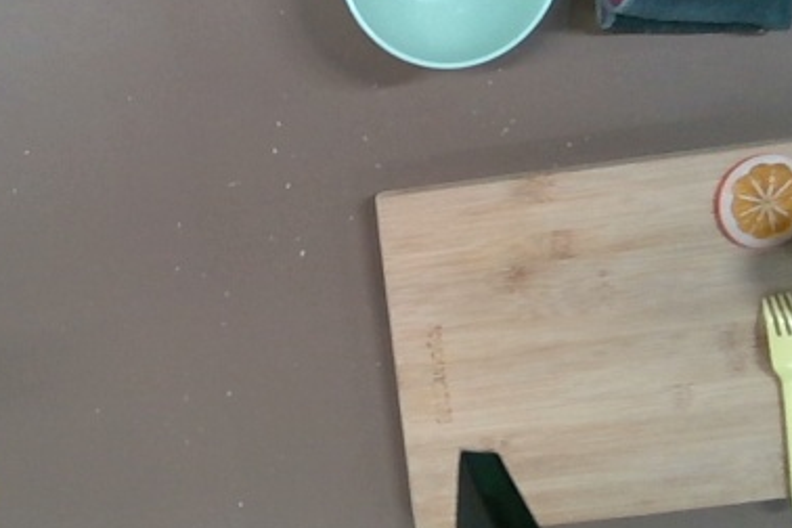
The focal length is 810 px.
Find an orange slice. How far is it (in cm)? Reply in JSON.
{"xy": [765, 193], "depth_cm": 48.4}
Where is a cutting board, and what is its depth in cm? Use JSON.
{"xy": [575, 309], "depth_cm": 50.7}
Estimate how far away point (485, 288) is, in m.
0.506
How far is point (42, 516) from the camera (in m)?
0.566
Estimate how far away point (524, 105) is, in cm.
49.8
